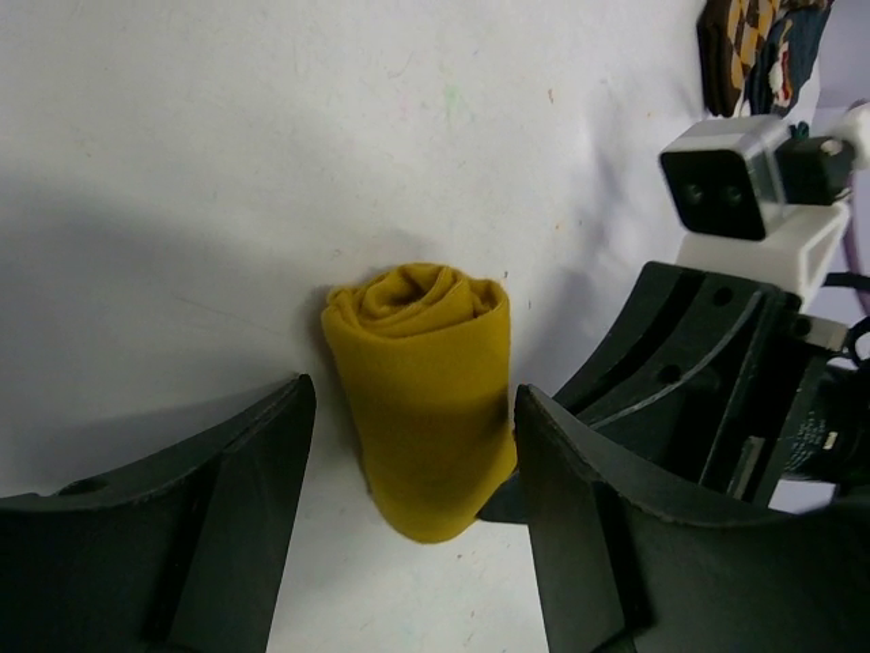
How broad is the mustard sock @ (418, 336)? Answer: 4.5 centimetres
In the real world, how long is the mustard sock @ (418, 336)? Answer: 8.3 centimetres
